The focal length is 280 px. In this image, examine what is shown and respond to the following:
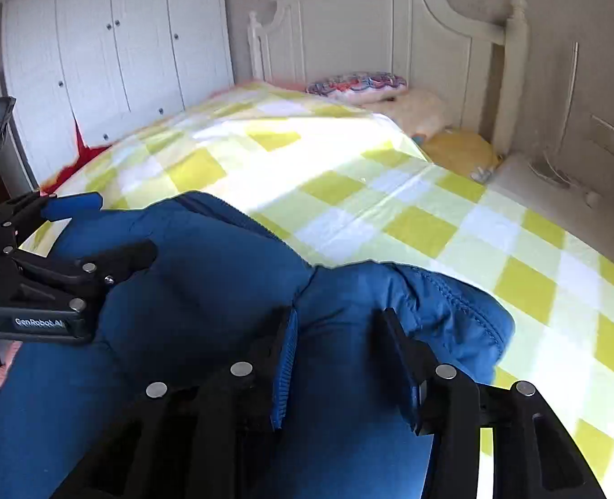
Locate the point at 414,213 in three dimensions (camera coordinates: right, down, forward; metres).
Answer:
(0.099, -0.034, 0.244)

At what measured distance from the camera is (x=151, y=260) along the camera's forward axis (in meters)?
0.130

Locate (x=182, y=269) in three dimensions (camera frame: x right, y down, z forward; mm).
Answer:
(-60, 9, 124)

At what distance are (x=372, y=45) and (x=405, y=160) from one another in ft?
2.899

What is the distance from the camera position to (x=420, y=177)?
28.7 centimetres

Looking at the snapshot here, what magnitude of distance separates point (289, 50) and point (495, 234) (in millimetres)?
1414

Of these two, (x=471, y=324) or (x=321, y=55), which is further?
(x=321, y=55)

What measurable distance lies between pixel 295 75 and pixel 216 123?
118.0cm

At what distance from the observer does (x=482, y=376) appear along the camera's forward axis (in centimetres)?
10.3

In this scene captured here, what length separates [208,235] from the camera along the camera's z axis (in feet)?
0.461

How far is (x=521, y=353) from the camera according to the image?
133 millimetres

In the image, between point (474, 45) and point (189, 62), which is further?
point (189, 62)

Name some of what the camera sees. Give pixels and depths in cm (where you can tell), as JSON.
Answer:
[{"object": "jacket", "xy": [214, 269], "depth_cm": 12.5}, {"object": "white wardrobe", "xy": [110, 44]}]

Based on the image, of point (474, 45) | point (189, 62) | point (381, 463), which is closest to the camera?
point (381, 463)

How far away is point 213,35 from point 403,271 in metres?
2.021

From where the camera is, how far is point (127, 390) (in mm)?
84

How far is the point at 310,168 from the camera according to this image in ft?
1.003

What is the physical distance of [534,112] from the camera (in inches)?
22.38
